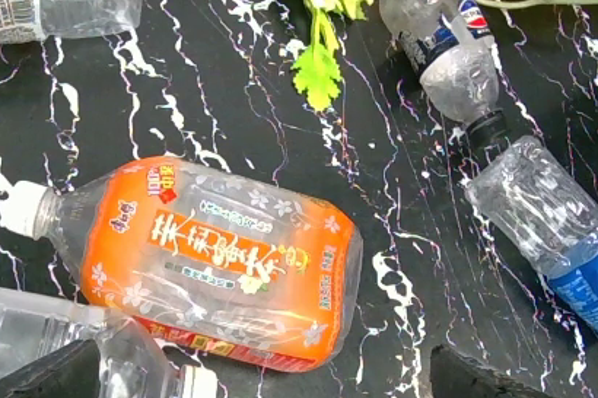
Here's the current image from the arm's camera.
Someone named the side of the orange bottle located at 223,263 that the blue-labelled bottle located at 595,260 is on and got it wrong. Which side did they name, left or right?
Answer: left
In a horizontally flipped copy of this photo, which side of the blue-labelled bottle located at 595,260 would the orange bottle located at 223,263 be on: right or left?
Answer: right
